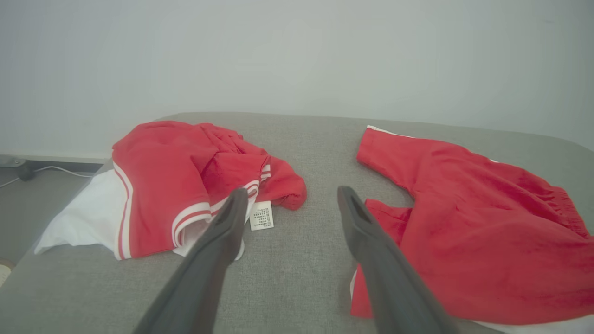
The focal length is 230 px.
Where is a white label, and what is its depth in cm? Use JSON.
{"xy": [261, 215], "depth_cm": 26.0}
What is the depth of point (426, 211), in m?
0.256
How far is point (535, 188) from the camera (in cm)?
30.1
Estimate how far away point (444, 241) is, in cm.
24.2
